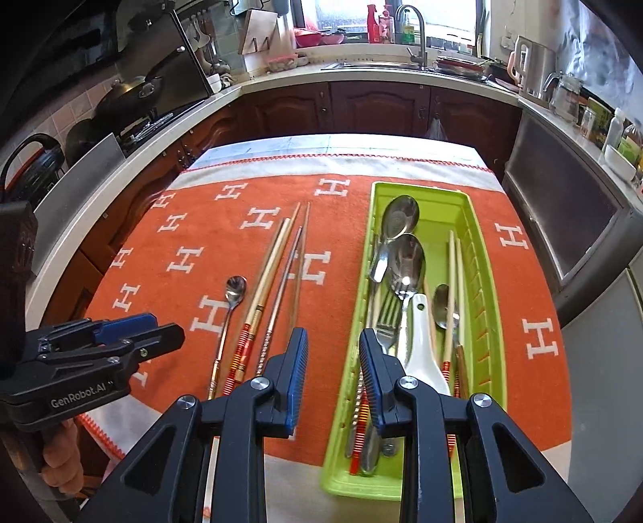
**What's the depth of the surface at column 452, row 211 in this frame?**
27.2 cm

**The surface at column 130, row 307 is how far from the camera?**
25.3 cm

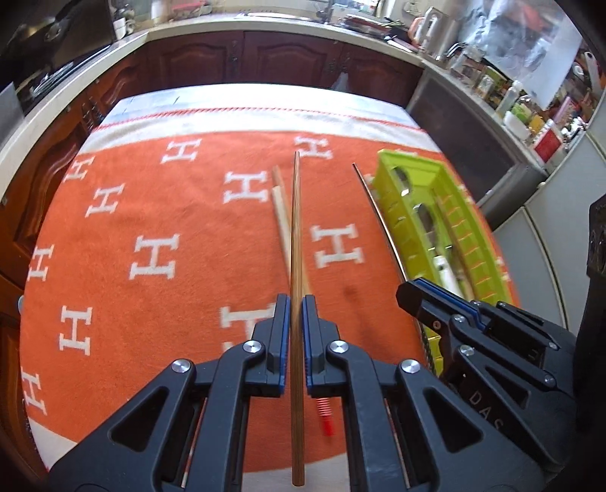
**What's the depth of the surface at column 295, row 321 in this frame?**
11.4 cm

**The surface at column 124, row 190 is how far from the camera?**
21.2 cm

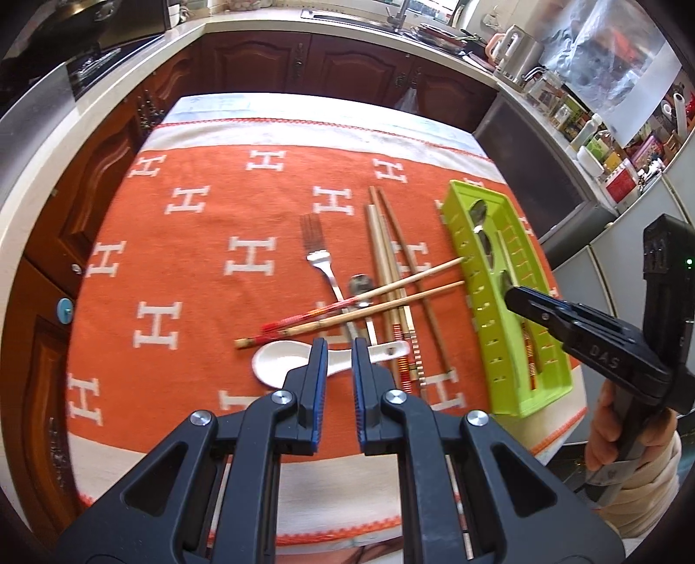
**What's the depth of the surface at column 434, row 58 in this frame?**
66.8 cm

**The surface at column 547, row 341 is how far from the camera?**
25.8 cm

